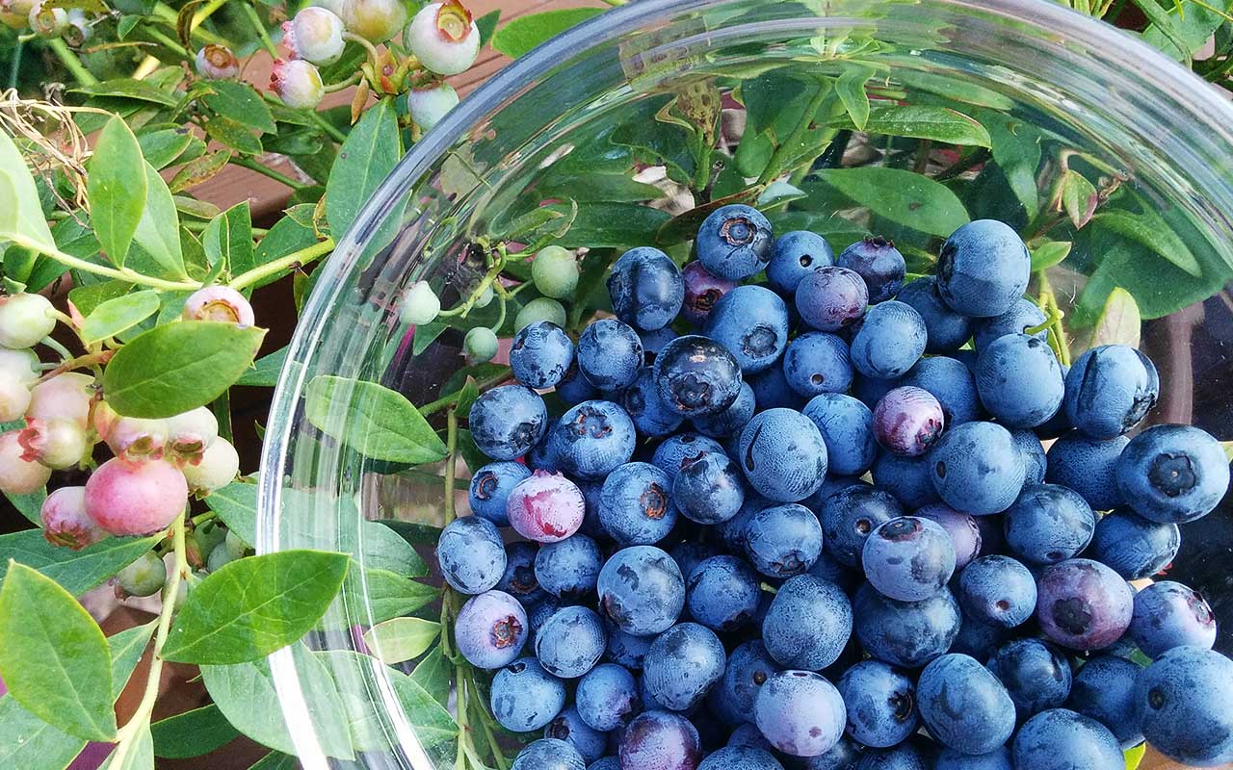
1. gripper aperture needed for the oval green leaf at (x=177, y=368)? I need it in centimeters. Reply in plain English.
1.3 cm or so.
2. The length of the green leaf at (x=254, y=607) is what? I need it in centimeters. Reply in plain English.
It comes to about 3.2 cm.
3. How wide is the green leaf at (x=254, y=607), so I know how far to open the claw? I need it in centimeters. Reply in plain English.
About 1.5 cm across.
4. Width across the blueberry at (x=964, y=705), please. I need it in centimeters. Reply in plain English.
Approximately 1.4 cm.
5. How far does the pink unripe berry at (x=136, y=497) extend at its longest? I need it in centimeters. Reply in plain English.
Around 1.6 cm long.
